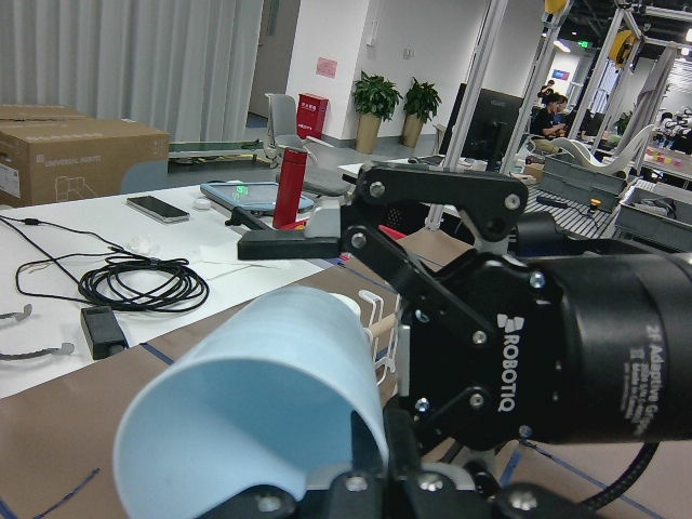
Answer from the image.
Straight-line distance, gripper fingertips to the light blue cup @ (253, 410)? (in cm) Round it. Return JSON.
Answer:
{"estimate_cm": 6}
